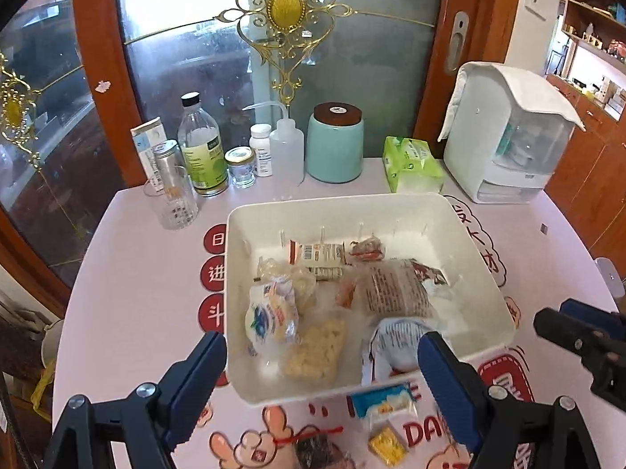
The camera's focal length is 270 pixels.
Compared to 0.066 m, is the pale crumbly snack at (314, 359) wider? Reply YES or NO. NO
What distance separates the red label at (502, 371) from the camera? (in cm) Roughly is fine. 30
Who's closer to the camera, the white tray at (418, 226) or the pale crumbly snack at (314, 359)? pale crumbly snack
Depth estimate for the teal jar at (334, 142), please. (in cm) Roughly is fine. 44
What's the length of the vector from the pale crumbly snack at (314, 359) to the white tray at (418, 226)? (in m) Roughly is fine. 0.28
